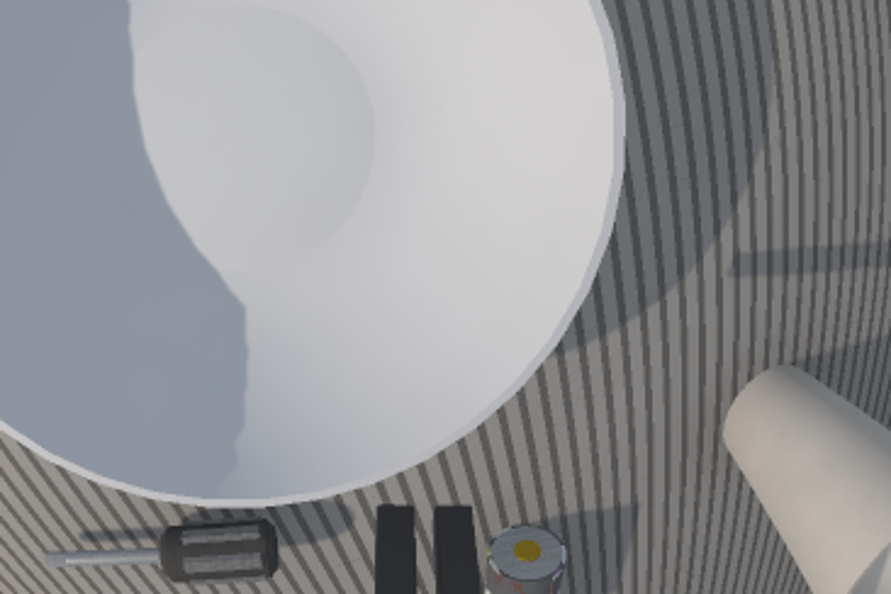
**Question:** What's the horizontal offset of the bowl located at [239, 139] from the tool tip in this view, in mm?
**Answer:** left 50

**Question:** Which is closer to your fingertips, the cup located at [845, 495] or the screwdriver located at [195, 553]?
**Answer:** screwdriver

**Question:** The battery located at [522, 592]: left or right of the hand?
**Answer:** right

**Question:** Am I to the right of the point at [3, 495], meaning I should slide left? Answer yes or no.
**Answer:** Yes.

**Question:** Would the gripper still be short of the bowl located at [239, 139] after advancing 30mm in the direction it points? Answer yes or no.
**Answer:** Yes.

